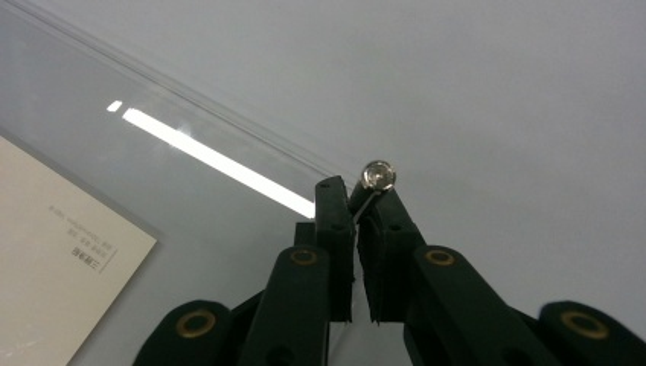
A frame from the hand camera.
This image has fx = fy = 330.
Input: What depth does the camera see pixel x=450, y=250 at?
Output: approximately 7.4cm
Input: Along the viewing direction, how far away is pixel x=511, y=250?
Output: approximately 12.1cm
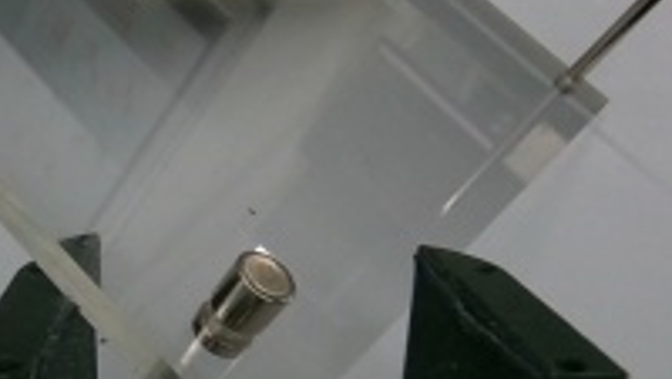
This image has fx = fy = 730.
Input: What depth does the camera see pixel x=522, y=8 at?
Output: approximately 31.6cm
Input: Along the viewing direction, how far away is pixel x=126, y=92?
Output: approximately 17.1cm
